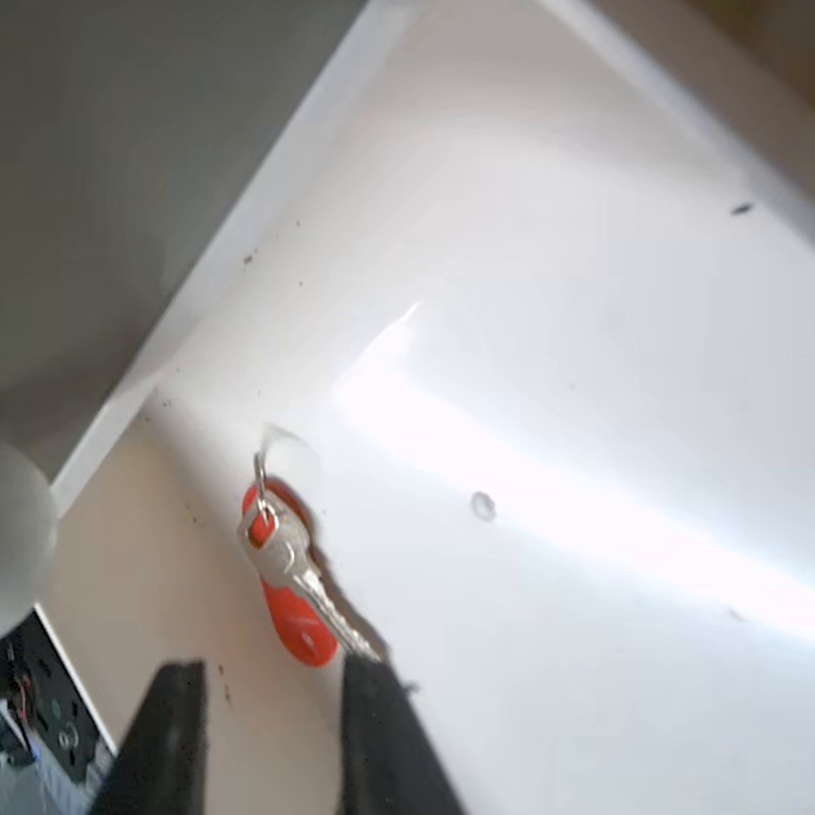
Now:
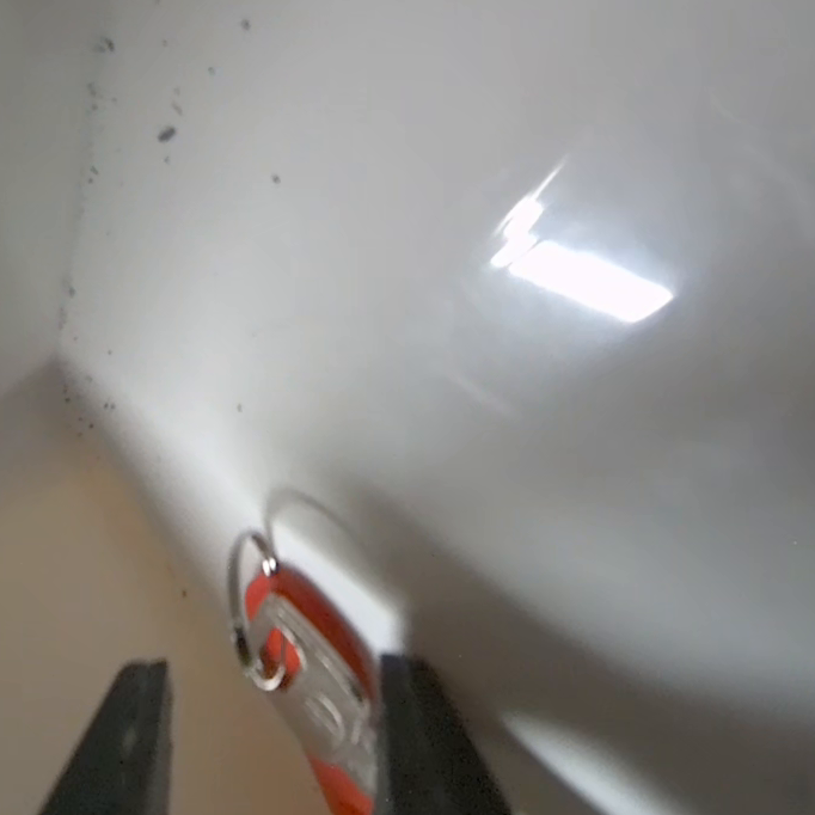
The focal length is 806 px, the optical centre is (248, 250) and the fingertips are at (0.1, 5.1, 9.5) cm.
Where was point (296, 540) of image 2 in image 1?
[280, 461]
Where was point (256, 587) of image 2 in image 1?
[251, 491]
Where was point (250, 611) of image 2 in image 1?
[245, 508]
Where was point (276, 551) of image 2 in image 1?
[266, 467]
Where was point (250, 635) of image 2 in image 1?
[243, 523]
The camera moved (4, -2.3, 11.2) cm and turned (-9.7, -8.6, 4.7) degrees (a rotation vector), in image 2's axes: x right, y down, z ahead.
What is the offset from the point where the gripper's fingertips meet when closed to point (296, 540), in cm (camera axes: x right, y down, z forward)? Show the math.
Match in image 1: (280, 461)
Lens distortion: small
With the camera's turn undone = (280, 461) rotated by (9.7, 8.6, -4.7) degrees = (412, 314)
Parallax in y = 314 - 540 = -226 px
Pixels from centre = 314 - 250 = 64 px
Depth = (focal length × move down - pixels from centre × move ahead) / parallax = (806 × (-2.3) - 64 × 11.2) / (-226) = (-1853.8 - 716.8) / (-226) = -2570.6 / (-226) = 11.4 cm
Right of the camera ≈ 0.7 cm
Down from the camera ≈ 3.8 cm
Offset = (right, down, depth) - fingertips = (0.7, 3.8, 11.4) - (0.1, 5.1, 9.5) = (0.6, -1.3, 1.9) cm
Is that point where the fingertips would close? no
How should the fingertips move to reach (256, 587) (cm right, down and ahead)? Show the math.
Match in image 1: (251, 491)
Lens distortion: small
With the camera's turn undone = (251, 491) rotated by (9.7, 8.6, -4.7) degrees = (385, 344)
Parallax in y = 344 - 587 = -243 px
Pixels from centre = 344 - 250 = 94 px
Depth = (focal length × move down - pixels from centre × move ahead) / parallax = (806 × (-2.3) - 94 × 11.2) / (-243) = (-1853.8 - 1052.8) / (-243) = -2906.6 / (-243) = 12.0 cm
Right of the camera ≈ 0.1 cm
Down from the camera ≈ 4.7 cm
Offset = (right, down, depth) - fingertips = (0.1, 4.7, 12.0) - (0.1, 5.1, 9.5) = (0.0, -0.4, 2.5) cm
Is that point where the fingertips would close? no
